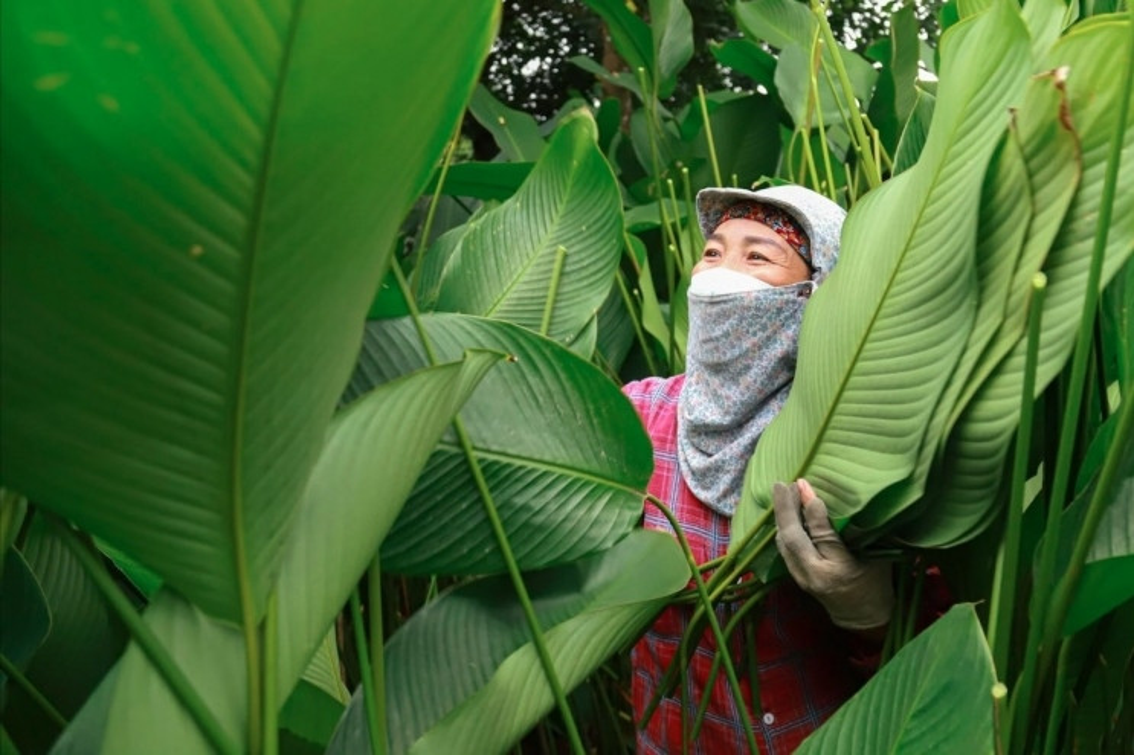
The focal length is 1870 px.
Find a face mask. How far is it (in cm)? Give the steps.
Pixel: (724, 282)
Edge pixels: (689, 284), (773, 285)
Size in the image = √((773 - 689)² + (285 - 284)²) = 84 px
Real size ≈ 14.0 cm
Distance from the camera = focal length × real size / size in the image = 1870 × 14.0 / 84 = 311.7 cm
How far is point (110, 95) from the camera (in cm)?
141.6
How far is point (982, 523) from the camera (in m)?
2.073
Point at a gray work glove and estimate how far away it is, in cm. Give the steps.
Pixel: (829, 562)
Edge pixels: (773, 487), (879, 626)
Size in the image = √((879 - 773)² + (626 - 487)²) = 175 px
Real size ≈ 23.5 cm
Distance from the camera = focal length × real size / size in the image = 1870 × 23.5 / 175 = 251.1 cm
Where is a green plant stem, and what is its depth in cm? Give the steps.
Pixel: (1017, 496)
Edge pixels: (998, 676), (1041, 273)
Size in the image = √((1041 - 998)² + (676 - 273)²) = 405 px
Real size ≈ 42.1 cm
Distance from the camera = focal length × real size / size in the image = 1870 × 42.1 / 405 = 194.4 cm
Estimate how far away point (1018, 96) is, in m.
2.016
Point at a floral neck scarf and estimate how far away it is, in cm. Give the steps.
Pixel: (733, 385)
Edge pixels: (702, 501), (760, 290)
Size in the image = √((760 - 702)² + (501 - 290)²) = 219 px
Real size ≈ 36.2 cm
Distance from the camera = focal length × real size / size in the image = 1870 × 36.2 / 219 = 309.1 cm
